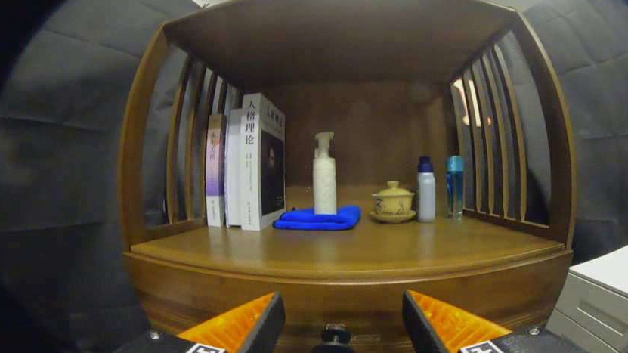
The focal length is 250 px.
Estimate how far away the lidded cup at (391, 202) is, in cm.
47.4
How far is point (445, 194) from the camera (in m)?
0.548
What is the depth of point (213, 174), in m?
0.402
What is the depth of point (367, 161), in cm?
55.7
